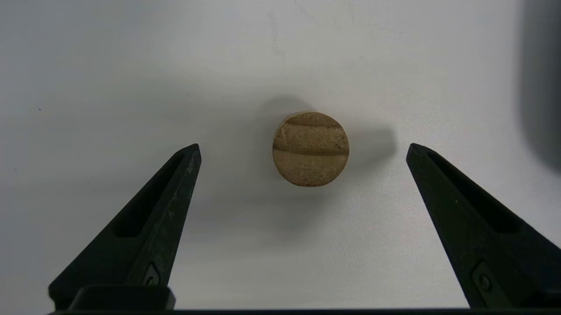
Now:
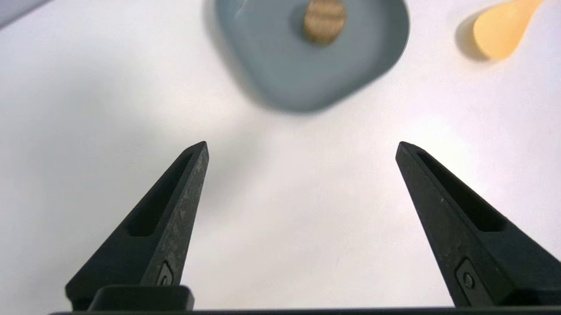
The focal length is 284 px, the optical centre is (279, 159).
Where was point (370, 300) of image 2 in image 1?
out of view
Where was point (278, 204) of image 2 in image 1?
hidden
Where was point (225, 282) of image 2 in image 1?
out of view
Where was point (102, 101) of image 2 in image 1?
[278, 13]
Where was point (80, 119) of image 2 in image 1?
[225, 29]
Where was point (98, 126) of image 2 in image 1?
[252, 54]
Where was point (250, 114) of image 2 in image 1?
[504, 146]
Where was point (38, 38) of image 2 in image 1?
out of view
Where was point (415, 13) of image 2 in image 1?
out of view
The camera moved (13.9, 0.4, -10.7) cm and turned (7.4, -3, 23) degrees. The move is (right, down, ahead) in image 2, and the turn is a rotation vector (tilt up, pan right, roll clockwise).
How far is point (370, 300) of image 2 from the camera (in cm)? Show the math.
In image 1: out of view, so can't triangulate
Depth by eye ≈ 25.2 cm
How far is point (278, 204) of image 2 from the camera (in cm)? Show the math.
In image 1: hidden, so can't triangulate
Depth by eye ≈ 24.9 cm
